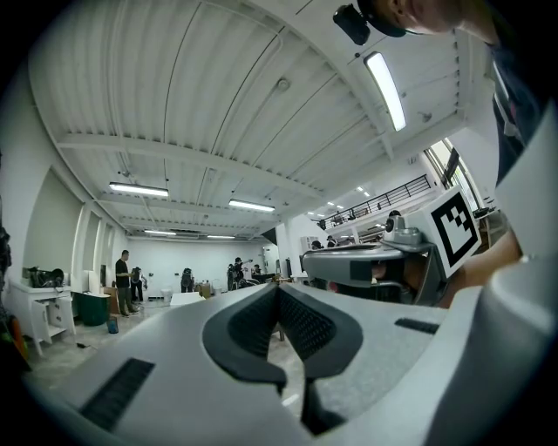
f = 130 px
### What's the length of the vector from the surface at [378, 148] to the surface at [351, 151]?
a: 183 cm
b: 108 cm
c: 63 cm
c: 63 cm

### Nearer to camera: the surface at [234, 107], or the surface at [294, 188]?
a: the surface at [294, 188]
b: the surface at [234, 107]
b: the surface at [234, 107]

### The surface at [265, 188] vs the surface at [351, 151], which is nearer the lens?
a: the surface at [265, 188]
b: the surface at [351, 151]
b: the surface at [351, 151]

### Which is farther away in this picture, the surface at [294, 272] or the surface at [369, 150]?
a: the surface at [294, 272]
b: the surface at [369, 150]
a: the surface at [294, 272]

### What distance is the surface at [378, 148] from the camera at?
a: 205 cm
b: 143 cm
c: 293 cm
a: 205 cm

